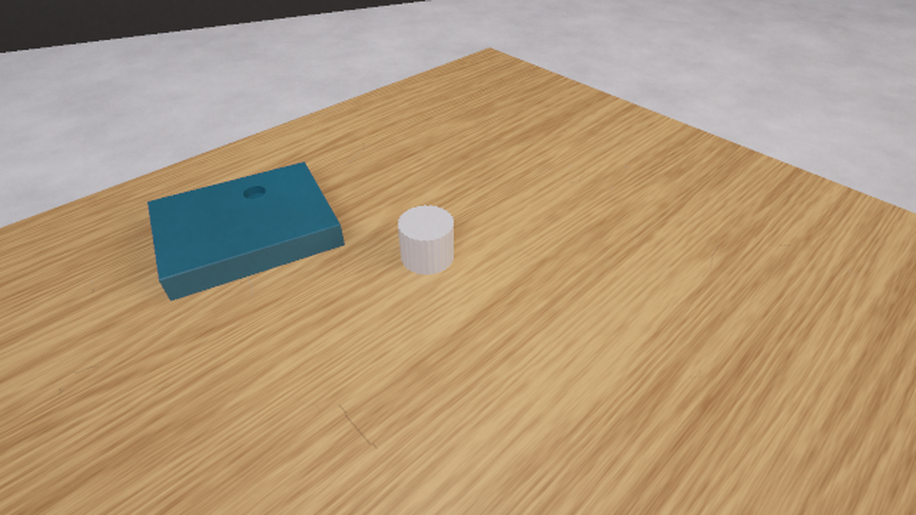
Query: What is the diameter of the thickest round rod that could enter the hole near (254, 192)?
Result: About 1.2 centimetres
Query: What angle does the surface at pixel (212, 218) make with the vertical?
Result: About 90 degrees
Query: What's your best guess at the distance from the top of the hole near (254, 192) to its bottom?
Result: About 0.5 centimetres
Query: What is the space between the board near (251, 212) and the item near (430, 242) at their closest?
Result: About 3.1 centimetres
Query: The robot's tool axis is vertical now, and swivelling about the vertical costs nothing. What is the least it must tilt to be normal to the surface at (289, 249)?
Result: About 89 degrees
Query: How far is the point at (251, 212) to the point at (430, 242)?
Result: About 10.1 centimetres
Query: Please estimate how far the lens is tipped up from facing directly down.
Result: About 47 degrees
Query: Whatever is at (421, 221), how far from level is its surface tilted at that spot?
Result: About 0 degrees
